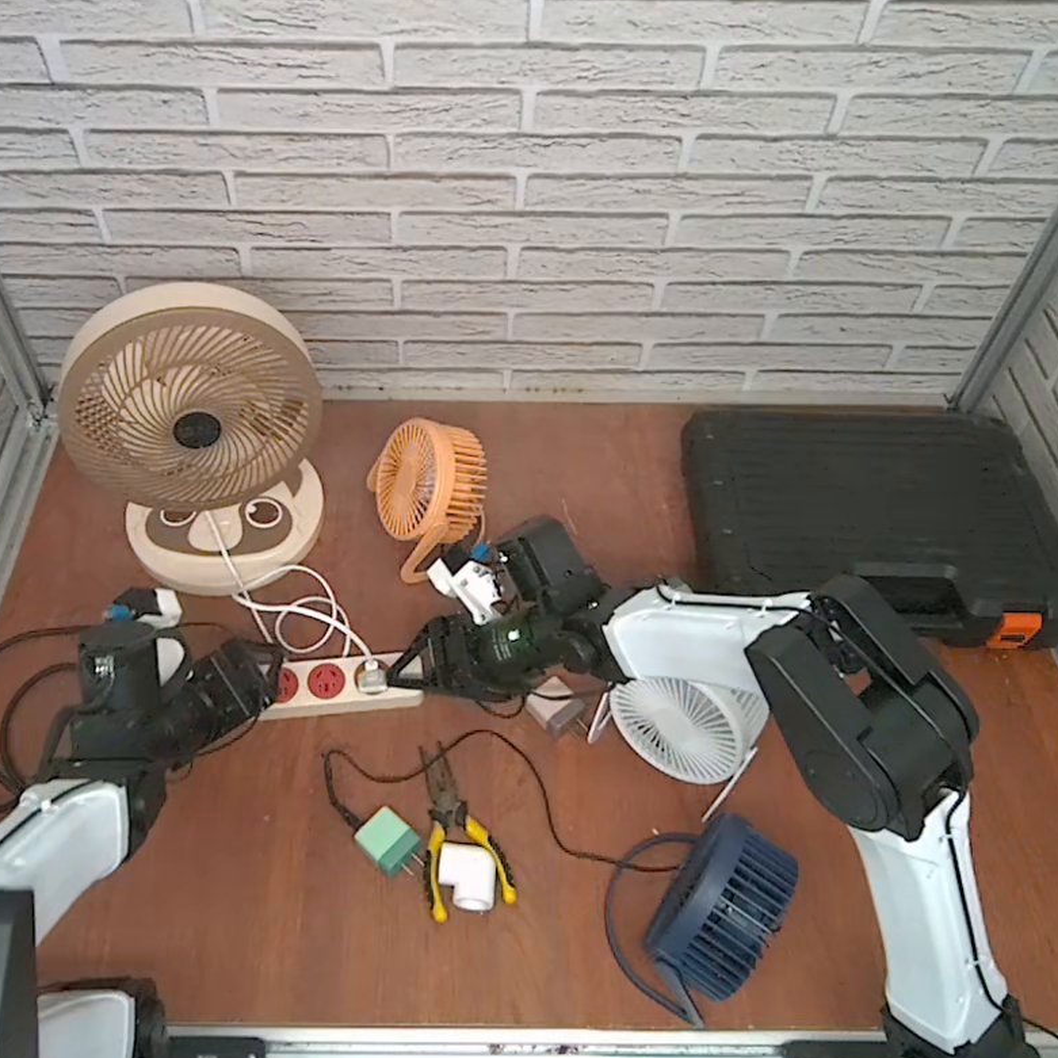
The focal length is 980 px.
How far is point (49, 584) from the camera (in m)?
1.049
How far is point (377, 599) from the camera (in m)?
1.045
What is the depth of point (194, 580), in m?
1.042
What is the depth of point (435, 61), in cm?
93.1
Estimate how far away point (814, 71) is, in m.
0.944
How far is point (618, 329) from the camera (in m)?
1.193
